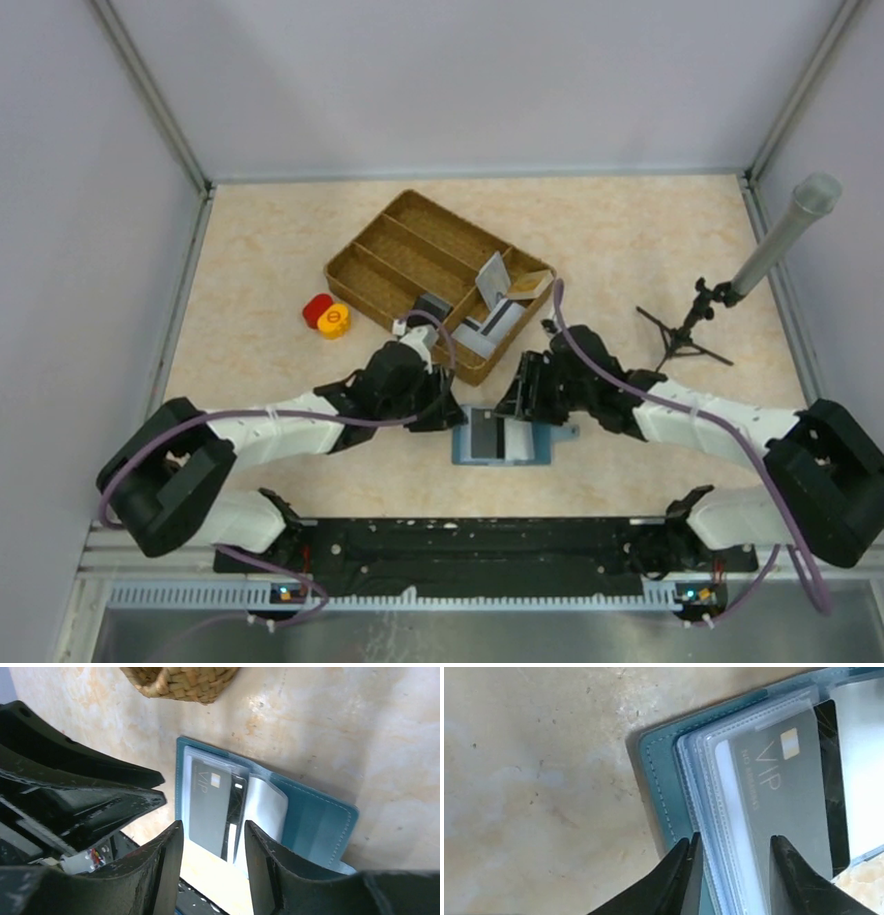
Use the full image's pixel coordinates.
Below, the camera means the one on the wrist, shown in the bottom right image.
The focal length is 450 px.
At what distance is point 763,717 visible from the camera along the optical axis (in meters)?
0.16

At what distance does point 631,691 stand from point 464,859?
0.237ft

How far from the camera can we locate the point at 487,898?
148mm

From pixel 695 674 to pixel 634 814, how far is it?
55 millimetres

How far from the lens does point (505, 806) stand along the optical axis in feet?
0.47

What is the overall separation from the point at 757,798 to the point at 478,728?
0.316 feet

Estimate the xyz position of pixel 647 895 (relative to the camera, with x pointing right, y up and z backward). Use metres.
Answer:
(-0.003, -0.022, -0.094)

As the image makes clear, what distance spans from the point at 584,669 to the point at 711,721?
4.7cm

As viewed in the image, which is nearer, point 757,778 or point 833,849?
point 757,778

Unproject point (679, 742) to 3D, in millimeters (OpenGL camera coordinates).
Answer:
(6, 16, -154)

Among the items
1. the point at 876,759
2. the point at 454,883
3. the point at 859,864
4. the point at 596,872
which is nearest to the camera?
the point at 454,883

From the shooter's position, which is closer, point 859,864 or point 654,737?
point 654,737

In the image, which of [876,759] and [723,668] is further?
[876,759]

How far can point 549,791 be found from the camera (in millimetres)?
148

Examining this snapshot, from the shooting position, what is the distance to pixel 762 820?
0.569ft

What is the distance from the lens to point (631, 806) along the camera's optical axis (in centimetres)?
16.2

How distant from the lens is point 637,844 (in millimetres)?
167

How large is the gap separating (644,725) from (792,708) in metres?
0.06

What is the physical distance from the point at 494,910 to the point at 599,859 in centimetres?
3.5

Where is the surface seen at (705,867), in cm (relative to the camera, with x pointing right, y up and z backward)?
(1.6, -2.9, -17.0)

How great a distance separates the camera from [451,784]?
0.443 feet

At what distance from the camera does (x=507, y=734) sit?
0.454 feet

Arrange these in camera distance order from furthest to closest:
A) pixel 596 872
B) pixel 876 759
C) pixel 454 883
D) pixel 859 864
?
pixel 859 864 → pixel 876 759 → pixel 596 872 → pixel 454 883
